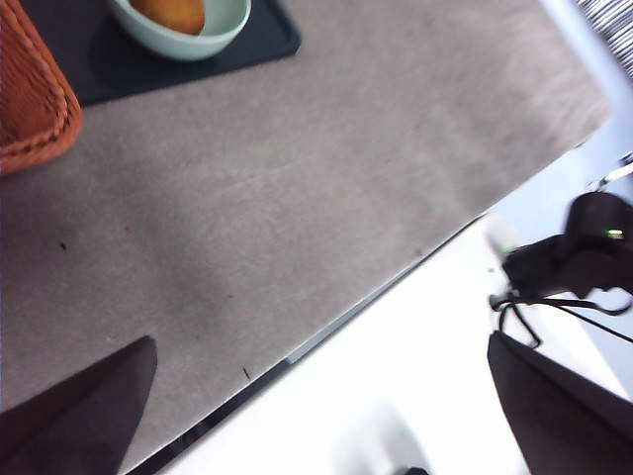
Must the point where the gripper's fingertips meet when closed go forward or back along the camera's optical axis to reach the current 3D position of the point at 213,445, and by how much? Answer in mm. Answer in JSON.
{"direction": "forward", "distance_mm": 199}

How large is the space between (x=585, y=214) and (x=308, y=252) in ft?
0.861

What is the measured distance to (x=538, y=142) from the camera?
0.658 metres

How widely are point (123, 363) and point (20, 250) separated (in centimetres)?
25.4

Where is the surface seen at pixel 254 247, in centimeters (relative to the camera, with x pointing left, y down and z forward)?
(6.0, 0.8, 38.5)

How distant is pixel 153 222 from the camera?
352 mm

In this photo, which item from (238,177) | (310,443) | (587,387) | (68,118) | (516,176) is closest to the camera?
(587,387)

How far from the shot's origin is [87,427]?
0.093m

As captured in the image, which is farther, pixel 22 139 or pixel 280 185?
pixel 280 185

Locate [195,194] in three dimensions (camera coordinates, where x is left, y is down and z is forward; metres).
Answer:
(0.108, -0.037, 0.376)

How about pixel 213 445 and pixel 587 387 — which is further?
pixel 213 445

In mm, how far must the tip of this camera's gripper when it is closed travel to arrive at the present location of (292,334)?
259

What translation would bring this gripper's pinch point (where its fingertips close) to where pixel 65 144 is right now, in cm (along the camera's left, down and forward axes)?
(16.0, -8.7, 15.5)

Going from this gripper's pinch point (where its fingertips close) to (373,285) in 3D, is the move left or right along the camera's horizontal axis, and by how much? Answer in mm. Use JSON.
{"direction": "right", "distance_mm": 46}

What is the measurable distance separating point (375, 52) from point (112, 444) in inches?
21.15

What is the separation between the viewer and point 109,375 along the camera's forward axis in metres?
0.099

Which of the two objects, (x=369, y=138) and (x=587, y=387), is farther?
(x=369, y=138)

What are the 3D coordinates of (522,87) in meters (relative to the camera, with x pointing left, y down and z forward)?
(-0.303, -0.231, 0.690)

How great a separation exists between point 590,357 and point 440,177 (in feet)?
0.920

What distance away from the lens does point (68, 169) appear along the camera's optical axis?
33.5cm

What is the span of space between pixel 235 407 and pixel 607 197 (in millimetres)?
382

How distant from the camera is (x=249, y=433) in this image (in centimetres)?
33.6

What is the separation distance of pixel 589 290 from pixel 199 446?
37.8 cm

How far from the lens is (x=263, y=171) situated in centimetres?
41.6

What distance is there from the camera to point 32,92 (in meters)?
0.294

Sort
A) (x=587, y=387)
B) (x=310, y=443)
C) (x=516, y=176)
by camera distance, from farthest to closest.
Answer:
(x=516, y=176) > (x=310, y=443) > (x=587, y=387)

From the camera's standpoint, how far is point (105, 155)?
1.153ft
